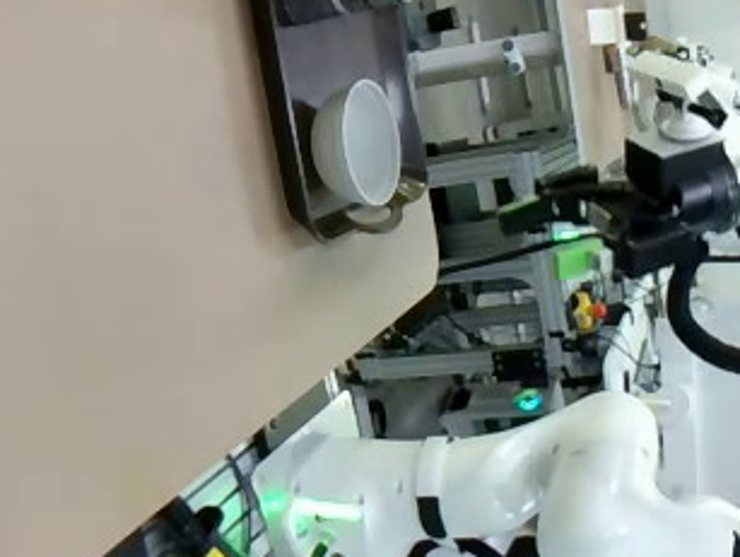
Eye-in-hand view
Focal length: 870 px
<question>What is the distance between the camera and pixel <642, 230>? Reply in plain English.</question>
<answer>In this image, the depth of pixel <642, 230> is roughly 64.1 centimetres.</answer>
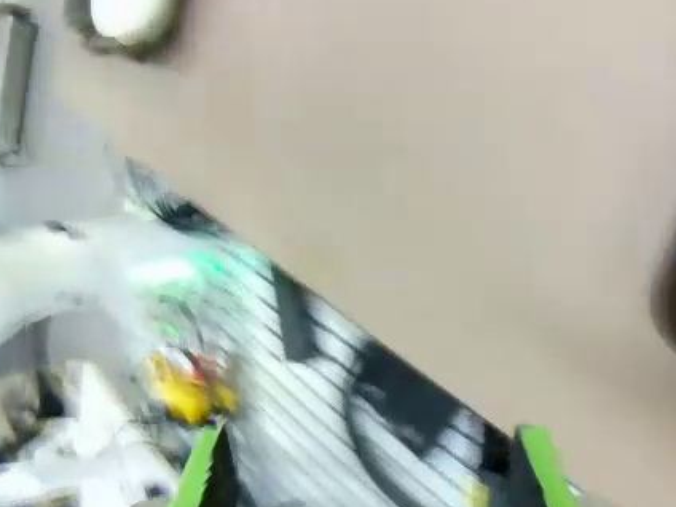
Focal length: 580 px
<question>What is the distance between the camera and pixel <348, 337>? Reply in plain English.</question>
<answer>In this image, the depth of pixel <348, 337> is roughly 64.5 centimetres.</answer>
